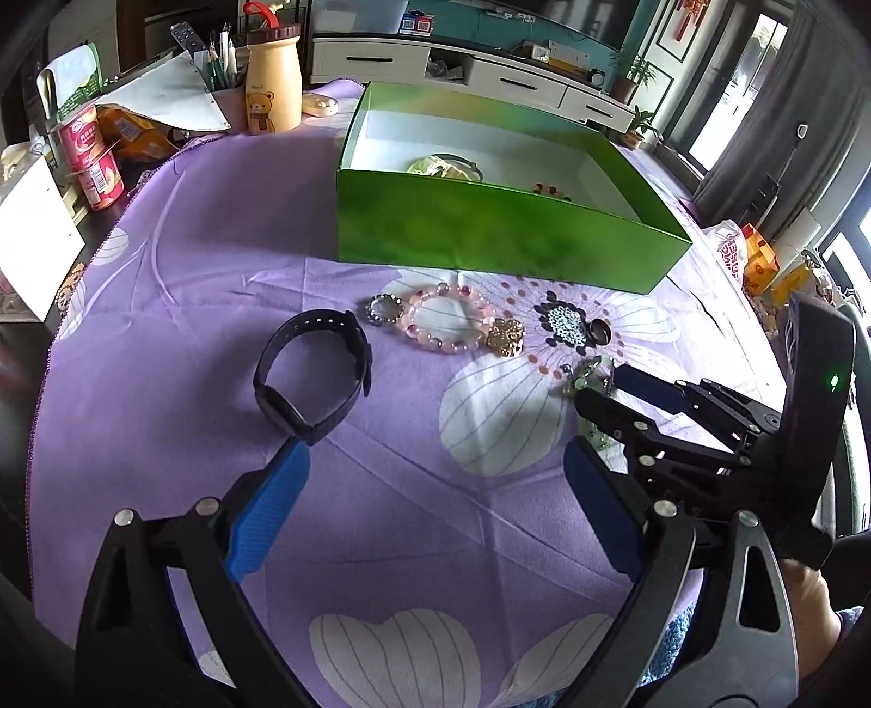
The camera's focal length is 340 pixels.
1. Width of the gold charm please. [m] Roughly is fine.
0.02
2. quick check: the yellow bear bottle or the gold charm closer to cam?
gold charm
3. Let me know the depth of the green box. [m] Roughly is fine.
0.20
